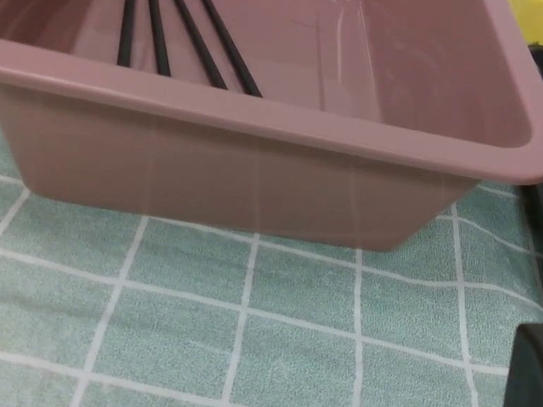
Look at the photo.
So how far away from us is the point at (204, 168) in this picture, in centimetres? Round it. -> 23
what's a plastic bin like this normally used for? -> holding or storing things
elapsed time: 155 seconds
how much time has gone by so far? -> 155 seconds
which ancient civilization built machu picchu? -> the inca
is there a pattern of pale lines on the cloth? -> yes, the cloth has a grid of pale lines on it.
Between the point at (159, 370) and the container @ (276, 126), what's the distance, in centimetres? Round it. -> 10
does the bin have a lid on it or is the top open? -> the top is open
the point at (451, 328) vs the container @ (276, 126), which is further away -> point at (451, 328)
